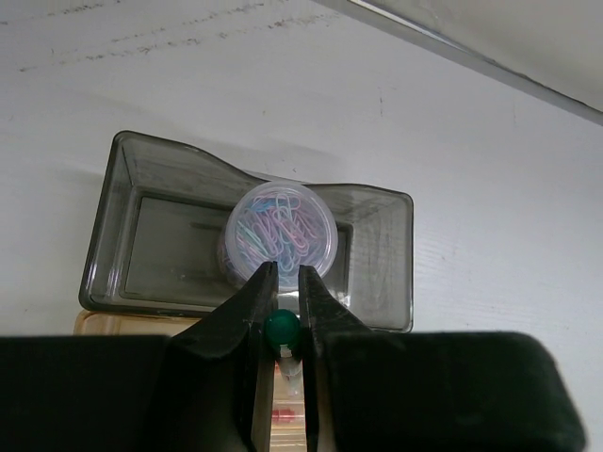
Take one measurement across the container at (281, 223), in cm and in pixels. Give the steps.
Real span ≈ 6.0 cm
Edges: (228, 222), (337, 249)
Apparent span = √((337 - 228)² + (249 - 222)²) = 112 px
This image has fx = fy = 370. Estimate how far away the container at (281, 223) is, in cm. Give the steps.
Distance = focal length · real span / apparent span = 370 · 6.0 / 112 = 19.8 cm
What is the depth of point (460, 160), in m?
0.311
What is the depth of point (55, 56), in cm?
21.2
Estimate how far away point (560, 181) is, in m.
0.354
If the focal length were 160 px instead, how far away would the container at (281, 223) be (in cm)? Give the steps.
Distance = focal length · real span / apparent span = 160 · 6.0 / 112 = 8.6 cm
